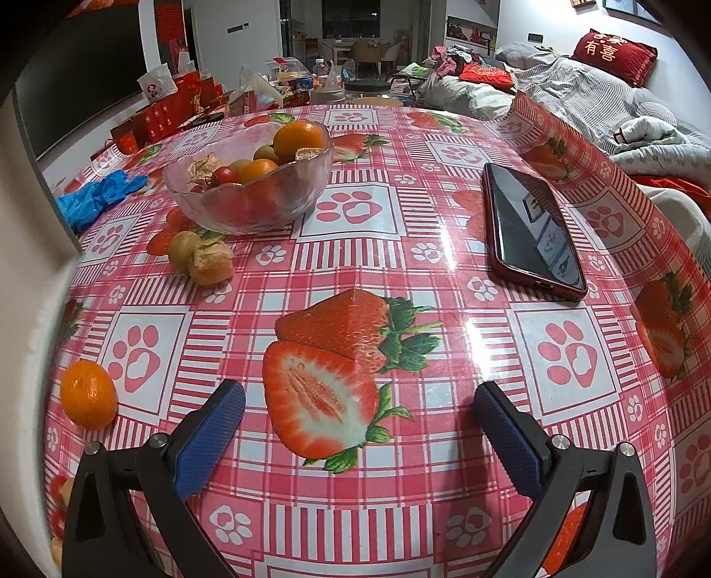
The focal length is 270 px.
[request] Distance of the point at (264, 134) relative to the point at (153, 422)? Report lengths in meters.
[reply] That's roughly 0.237 meters.
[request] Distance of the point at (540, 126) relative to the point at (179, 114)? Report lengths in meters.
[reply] That's roughly 2.259 meters.
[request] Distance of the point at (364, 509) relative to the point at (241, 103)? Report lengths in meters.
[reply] That's roughly 0.740 meters.
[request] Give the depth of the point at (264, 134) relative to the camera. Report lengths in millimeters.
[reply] 204 millimeters or so.
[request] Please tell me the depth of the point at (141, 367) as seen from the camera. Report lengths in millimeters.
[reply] Looks like 118 millimeters.
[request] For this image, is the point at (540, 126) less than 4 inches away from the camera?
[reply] no
